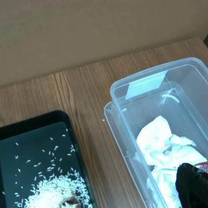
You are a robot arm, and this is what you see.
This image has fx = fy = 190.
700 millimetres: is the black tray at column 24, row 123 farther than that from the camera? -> No
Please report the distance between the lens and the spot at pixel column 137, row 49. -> 50.1 centimetres from the camera.
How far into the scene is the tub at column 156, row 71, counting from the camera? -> The tub at column 156, row 71 sits about 37.7 centimetres away.
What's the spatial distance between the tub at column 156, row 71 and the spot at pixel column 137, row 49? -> ~14.8 centimetres
